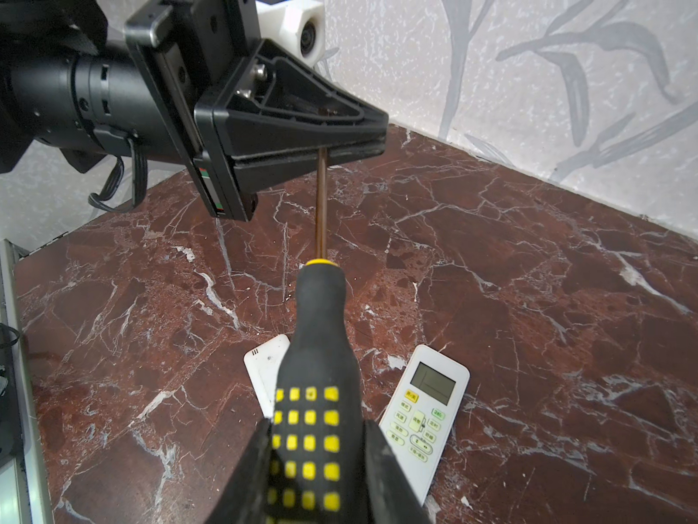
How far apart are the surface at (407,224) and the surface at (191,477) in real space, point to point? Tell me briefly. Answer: About 387 mm, straight-line.
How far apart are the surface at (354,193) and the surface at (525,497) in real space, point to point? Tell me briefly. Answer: About 399 mm, straight-line.
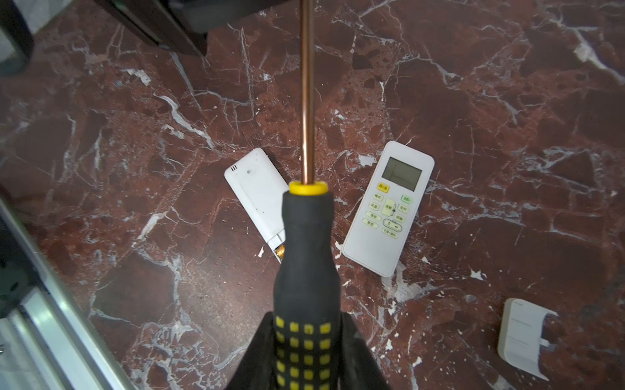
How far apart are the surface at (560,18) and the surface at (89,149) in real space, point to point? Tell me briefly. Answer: About 638 mm, straight-line.
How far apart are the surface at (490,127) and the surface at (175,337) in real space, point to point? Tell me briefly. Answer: About 417 mm, straight-line.
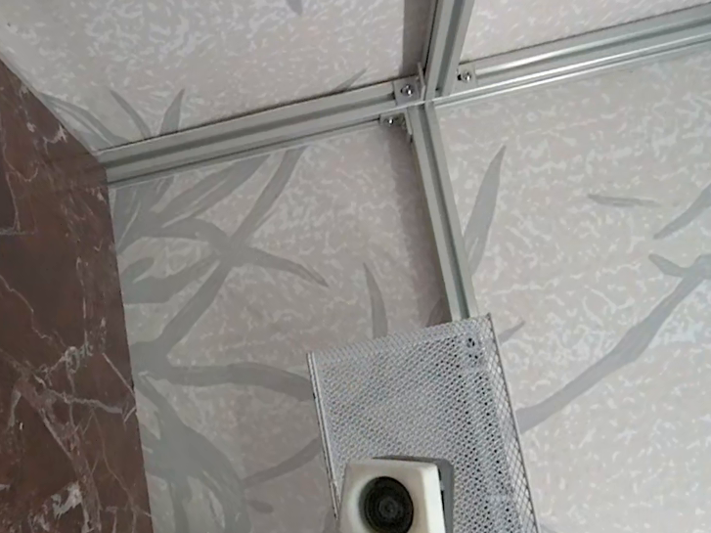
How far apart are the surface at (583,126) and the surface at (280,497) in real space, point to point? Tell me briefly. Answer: About 517 mm, straight-line.
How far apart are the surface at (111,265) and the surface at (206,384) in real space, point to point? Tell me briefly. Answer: About 163 mm, straight-line.
